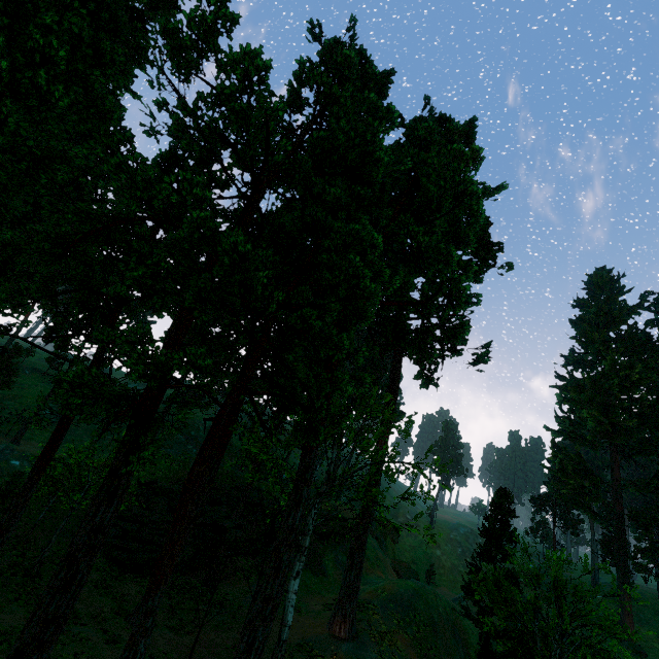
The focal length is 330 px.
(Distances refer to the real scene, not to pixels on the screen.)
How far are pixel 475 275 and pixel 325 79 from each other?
24.1m

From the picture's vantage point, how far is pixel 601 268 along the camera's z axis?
72125 mm

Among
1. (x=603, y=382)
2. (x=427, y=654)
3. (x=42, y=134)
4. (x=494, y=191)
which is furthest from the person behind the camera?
(x=603, y=382)

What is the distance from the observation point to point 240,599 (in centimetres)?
2691

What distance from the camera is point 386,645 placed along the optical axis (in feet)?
77.4

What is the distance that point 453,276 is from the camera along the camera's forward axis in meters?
19.1

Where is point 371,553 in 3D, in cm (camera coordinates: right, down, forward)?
(520, 2795, 4112)

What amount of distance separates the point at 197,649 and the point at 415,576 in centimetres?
4066

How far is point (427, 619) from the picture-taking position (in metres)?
29.8

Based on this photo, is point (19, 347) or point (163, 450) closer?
point (163, 450)

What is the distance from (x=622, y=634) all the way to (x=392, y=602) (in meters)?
19.5

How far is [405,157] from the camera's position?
26047mm

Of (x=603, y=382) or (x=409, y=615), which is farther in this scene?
(x=603, y=382)

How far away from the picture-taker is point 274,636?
21.3 metres

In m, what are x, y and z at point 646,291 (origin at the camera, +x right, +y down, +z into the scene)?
(61.92, -7.35, 64.44)

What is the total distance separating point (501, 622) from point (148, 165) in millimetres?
24973

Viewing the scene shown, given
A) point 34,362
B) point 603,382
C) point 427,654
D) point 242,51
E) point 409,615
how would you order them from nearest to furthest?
point 242,51, point 427,654, point 409,615, point 603,382, point 34,362

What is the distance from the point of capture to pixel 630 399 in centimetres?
6284

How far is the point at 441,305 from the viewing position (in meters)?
22.6

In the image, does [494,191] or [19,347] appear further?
[19,347]

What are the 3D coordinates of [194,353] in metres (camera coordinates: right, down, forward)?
(-4.02, 0.72, 9.78)

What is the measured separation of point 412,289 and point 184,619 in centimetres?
2514

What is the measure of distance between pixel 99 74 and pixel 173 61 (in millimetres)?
3505
